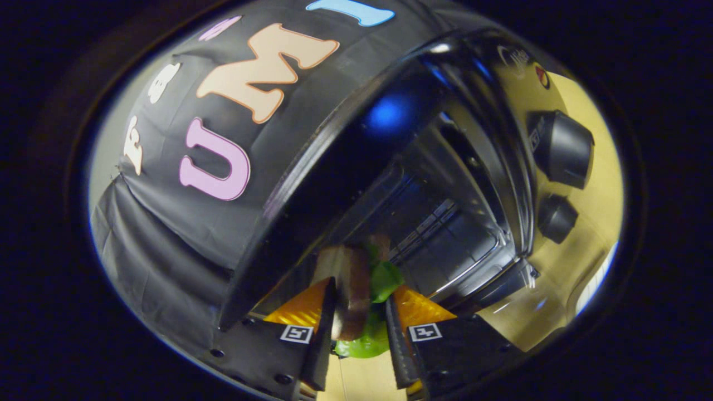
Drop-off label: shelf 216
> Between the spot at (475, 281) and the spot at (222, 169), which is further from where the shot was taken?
The spot at (222, 169).
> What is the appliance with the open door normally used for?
Cooking
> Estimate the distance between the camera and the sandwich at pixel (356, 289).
10.3cm.
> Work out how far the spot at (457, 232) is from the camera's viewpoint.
15.9cm.
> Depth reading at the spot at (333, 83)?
38.7cm.
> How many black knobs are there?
Two knobs
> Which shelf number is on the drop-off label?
The drop-off label says shelf 216.
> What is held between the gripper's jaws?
Sandwich
